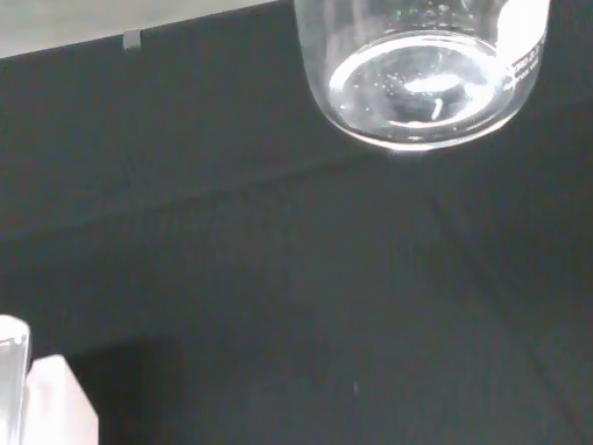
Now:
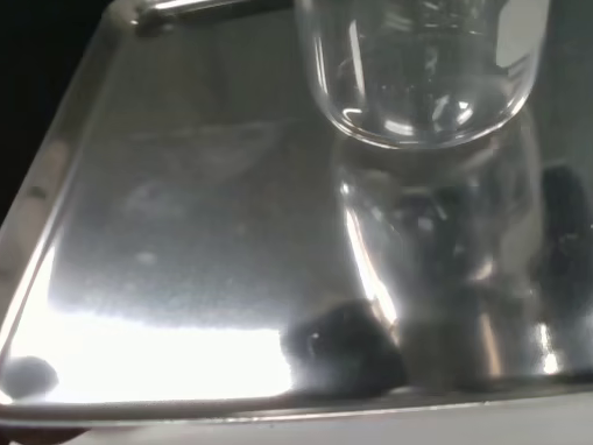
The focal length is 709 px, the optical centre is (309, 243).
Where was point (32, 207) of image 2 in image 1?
out of view
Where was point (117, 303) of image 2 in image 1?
out of view
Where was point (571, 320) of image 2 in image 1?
out of view
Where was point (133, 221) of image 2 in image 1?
out of view
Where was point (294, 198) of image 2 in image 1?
out of view
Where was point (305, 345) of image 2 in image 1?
out of view
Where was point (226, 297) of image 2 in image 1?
out of view
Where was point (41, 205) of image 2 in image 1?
out of view
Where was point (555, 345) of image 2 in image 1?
out of view
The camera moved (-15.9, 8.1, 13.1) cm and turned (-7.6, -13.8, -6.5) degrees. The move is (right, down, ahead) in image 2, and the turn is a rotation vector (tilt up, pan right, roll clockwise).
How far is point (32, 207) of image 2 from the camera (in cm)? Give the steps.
In image 1: out of view, so can't triangulate
Depth ≈ 16.5 cm
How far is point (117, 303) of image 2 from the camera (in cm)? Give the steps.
In image 1: out of view, so can't triangulate
Depth ≈ 14.3 cm
